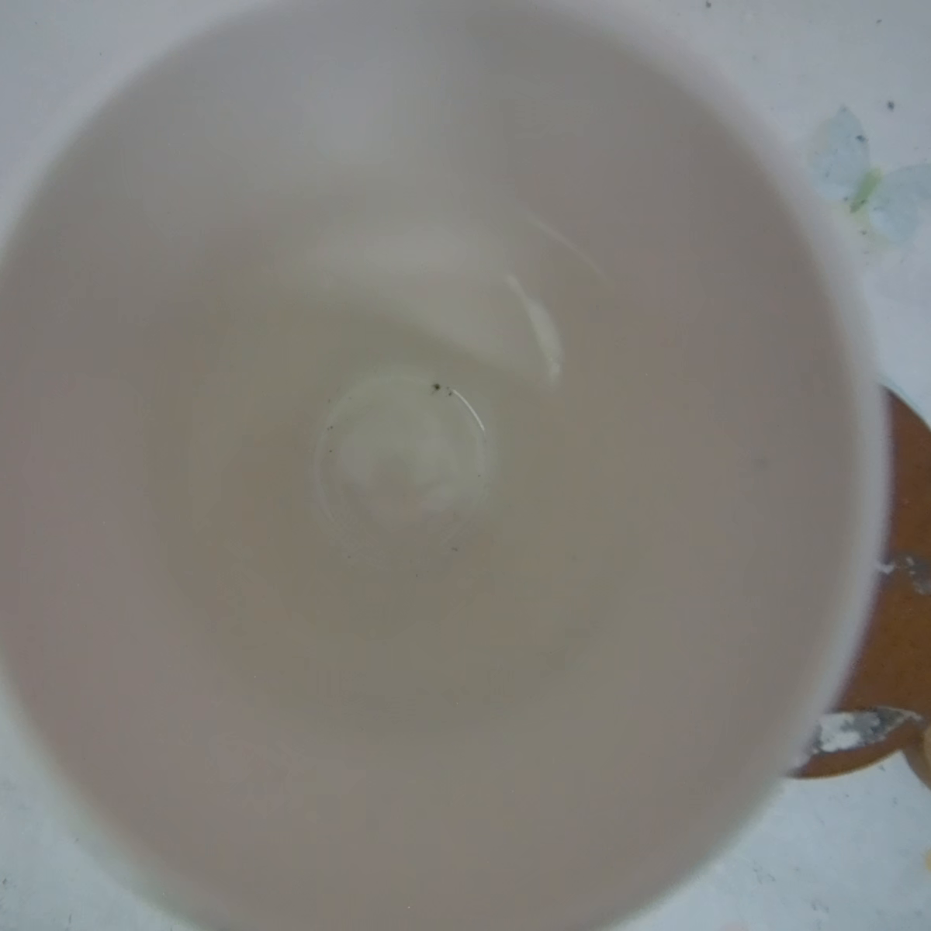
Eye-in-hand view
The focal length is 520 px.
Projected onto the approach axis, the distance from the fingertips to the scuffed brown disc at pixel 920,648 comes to 0.04 m.
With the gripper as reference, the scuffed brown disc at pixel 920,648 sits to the right.
